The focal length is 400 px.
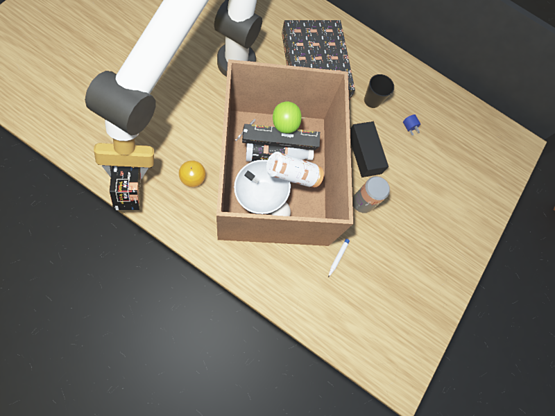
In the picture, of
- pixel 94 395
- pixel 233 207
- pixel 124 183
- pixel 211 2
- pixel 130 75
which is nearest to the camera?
pixel 130 75

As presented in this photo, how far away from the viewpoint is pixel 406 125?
1231 millimetres

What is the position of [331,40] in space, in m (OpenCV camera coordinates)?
(0.166, -0.517, 1.246)

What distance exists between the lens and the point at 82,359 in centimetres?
150.1

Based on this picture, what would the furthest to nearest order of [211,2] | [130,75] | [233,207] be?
[211,2], [233,207], [130,75]

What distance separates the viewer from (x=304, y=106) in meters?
1.156

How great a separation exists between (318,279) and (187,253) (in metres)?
0.348

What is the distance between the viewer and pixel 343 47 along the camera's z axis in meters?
1.244

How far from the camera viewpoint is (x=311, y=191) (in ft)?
3.738

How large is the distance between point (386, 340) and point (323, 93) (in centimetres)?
67.2

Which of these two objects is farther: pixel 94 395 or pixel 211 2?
pixel 94 395

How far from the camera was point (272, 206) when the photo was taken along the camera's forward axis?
3.411 ft

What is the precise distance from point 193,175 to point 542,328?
5.497 ft

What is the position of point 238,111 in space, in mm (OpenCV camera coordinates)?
(-113, -283, 1189)

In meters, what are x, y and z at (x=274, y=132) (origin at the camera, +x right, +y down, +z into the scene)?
(-0.008, -0.198, 1.050)

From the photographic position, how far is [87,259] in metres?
1.614

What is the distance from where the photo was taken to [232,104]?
1155 mm

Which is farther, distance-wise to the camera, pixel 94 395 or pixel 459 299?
pixel 94 395

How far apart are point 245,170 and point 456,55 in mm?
818

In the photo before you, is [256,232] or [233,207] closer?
[256,232]

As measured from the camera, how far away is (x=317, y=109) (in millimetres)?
1171

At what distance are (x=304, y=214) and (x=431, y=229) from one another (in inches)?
14.66

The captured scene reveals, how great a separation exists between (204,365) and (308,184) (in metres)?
0.929
